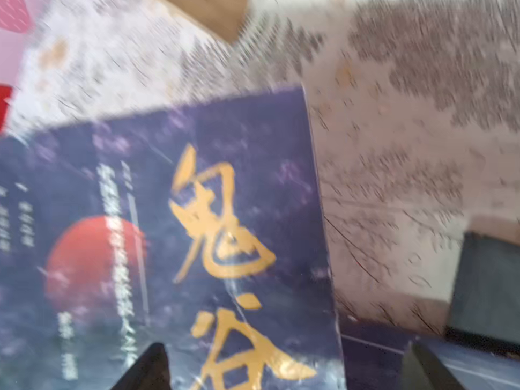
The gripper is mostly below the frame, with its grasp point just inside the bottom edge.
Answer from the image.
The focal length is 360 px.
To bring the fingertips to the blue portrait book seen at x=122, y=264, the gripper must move 5.9 cm left, 0.0 cm up and 3.6 cm forward.
